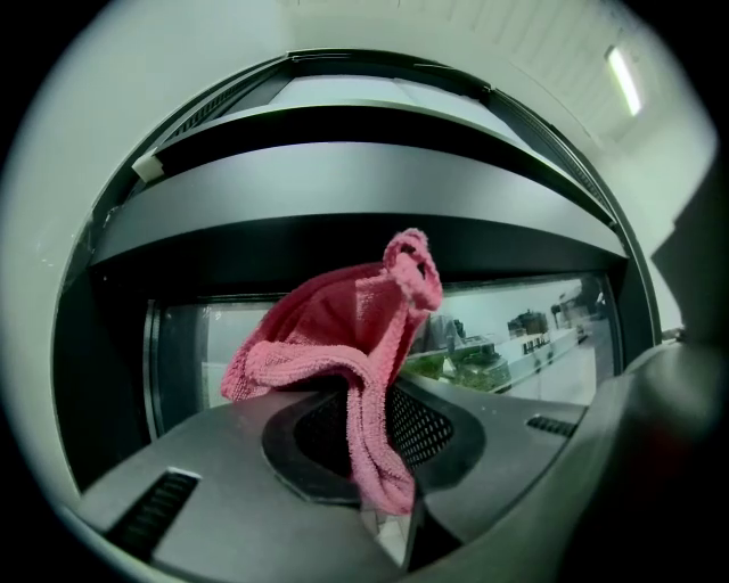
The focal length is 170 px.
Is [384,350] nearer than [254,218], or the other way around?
[254,218]

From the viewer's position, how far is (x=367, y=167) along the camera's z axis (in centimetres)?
6.7

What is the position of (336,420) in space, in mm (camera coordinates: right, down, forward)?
(-15, 69, 75)

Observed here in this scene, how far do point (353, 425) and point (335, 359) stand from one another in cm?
4.0

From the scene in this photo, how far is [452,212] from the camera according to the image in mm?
64

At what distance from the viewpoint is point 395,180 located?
2.60 inches

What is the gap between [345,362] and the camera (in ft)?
0.24

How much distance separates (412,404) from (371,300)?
0.180ft

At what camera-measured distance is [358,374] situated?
0.251 ft

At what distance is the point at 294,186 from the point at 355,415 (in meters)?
0.11

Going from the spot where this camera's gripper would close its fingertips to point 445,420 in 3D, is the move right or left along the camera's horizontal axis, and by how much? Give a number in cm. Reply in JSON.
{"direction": "right", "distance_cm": 2.0}

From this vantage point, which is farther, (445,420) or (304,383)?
(304,383)

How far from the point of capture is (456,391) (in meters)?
0.07

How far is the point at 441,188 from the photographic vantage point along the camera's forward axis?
0.224 feet

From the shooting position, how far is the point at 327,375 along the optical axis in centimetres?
7.6

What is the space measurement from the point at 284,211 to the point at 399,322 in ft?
0.24

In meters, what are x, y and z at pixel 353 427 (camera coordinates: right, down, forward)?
(-0.007, 0.073, 0.075)

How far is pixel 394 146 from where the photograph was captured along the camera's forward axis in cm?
7.5

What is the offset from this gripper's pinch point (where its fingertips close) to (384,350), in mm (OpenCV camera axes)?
(1, -22, -26)

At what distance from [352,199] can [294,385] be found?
8.5 cm

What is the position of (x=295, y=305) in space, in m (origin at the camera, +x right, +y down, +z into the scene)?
(-0.040, 0.010, 0.093)

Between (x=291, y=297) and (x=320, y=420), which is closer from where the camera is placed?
(x=320, y=420)

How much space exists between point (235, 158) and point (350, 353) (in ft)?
0.39

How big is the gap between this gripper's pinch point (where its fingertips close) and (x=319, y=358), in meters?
0.05
